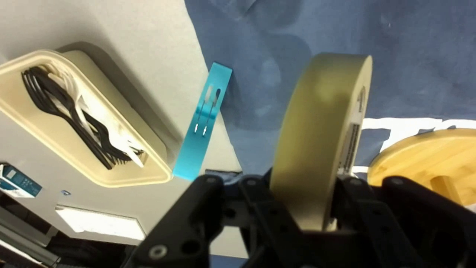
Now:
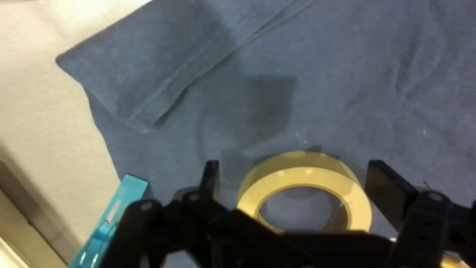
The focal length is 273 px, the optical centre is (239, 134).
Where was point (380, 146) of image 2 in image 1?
[468, 28]
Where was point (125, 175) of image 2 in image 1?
[213, 63]
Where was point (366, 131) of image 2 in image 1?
[457, 12]
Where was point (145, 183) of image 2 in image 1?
[230, 70]
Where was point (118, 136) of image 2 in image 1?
[208, 25]
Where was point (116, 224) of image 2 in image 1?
[213, 103]
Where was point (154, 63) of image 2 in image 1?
out of view
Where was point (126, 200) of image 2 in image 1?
[216, 85]
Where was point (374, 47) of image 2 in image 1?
out of view
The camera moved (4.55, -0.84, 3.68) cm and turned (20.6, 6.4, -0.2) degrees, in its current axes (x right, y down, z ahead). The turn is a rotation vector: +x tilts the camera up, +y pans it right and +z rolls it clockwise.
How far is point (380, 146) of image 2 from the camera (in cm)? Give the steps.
In image 1: (468, 28)
Lens distortion: small
With the camera's turn undone = (468, 28) rotated by (-20.6, -6.4, 0.2) degrees = (408, 136)
Parallax in x = 408 - 380 = 28 px
Pixels from centre = 408 - 239 = 169 px
Depth = (focal length * move right - pixels from centre * move ahead) / parallax = (273 * 4.55 - 169 * 3.68) / 28 = (1242.15 - 621.92) / 28 = 620.23 / 28 = 22.2 cm
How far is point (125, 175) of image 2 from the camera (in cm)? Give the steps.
In image 1: (213, 63)
Lens distortion: small
With the camera's turn undone = (213, 63) rotated by (-20.6, -6.4, 0.2) degrees = (183, 162)
Parallax in x = 183 - 125 = 58 px
Pixels from centre = 183 - 239 = -56 px
Depth = (focal length * move right - pixels from centre * move ahead) / parallax = (273 * 4.55 - (-56) * 3.68) / 58 = (1242.15 - (-206.08)) / 58 = 1448.23 / 58 = 25.0 cm
